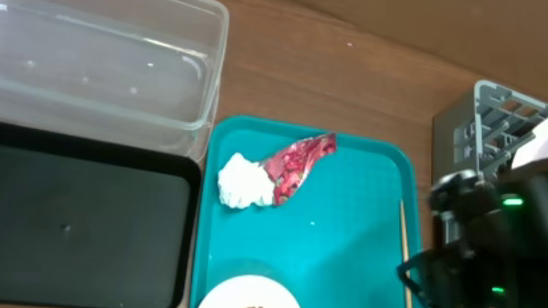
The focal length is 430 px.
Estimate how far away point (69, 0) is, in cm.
53.4
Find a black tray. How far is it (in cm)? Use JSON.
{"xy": [49, 215], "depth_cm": 46.8}
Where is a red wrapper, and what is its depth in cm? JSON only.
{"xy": [288, 166], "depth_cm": 55.4}
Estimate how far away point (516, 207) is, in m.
0.311
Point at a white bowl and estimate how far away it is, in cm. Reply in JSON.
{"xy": [247, 291], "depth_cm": 49.0}
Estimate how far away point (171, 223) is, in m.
0.511
